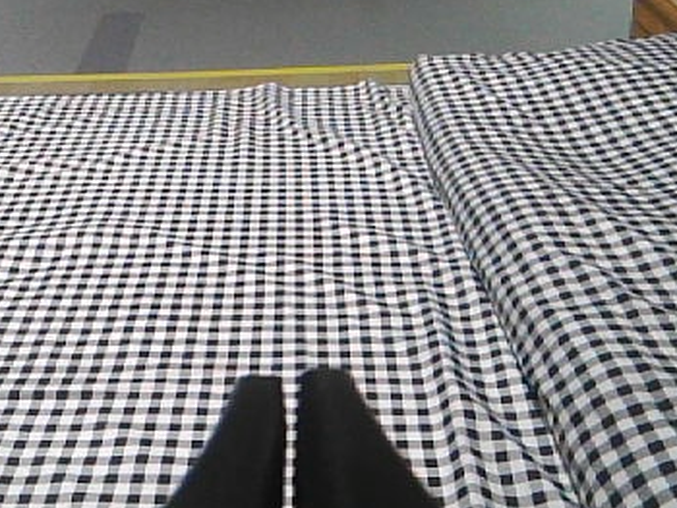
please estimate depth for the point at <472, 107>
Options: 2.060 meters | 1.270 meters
1.270 meters
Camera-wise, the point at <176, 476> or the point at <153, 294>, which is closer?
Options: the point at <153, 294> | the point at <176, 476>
the point at <176, 476>
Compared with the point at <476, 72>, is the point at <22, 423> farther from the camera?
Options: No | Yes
No
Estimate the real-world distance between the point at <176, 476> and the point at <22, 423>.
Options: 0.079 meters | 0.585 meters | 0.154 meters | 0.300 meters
0.154 meters
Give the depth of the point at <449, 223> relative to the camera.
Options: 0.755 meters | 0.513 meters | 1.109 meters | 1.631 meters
1.109 meters
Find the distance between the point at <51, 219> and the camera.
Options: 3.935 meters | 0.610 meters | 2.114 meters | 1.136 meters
1.136 meters
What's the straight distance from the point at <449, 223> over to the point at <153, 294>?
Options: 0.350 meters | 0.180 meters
0.350 meters
